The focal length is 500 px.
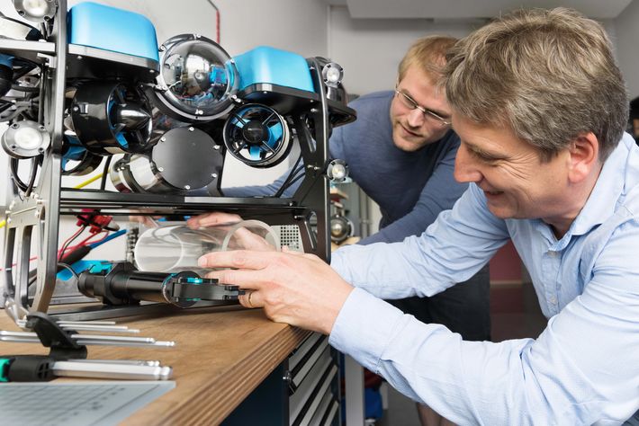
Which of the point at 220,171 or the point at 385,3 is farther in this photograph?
the point at 385,3

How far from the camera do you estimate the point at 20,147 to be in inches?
22.2

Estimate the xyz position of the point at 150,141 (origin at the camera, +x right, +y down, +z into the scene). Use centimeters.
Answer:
(-26, -11, 77)

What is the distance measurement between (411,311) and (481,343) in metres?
1.12

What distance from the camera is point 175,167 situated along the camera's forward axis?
2.56ft

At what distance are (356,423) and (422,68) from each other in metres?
0.98

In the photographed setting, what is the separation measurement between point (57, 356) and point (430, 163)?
1331 millimetres

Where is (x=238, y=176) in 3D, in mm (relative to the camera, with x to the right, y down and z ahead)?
(-346, -157, 2164)

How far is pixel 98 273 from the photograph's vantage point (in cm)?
75

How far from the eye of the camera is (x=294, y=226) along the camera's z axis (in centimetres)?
101

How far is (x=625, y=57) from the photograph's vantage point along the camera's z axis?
16.0 feet

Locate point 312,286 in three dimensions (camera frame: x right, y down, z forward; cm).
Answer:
(-1, 10, 72)

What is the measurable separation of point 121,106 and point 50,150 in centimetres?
12

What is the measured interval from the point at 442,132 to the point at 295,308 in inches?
37.7

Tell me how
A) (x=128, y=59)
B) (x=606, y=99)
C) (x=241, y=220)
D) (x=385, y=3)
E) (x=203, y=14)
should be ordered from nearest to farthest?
1. (x=128, y=59)
2. (x=606, y=99)
3. (x=241, y=220)
4. (x=203, y=14)
5. (x=385, y=3)

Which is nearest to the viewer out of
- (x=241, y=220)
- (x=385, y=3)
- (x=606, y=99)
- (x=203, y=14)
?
(x=606, y=99)

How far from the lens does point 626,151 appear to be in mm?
858

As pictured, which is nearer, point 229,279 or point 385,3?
point 229,279

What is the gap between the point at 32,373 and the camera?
424mm

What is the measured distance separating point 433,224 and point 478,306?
67 cm

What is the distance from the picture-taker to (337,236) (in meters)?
2.51

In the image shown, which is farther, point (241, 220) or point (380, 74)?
point (380, 74)

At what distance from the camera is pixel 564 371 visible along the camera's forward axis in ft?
2.11
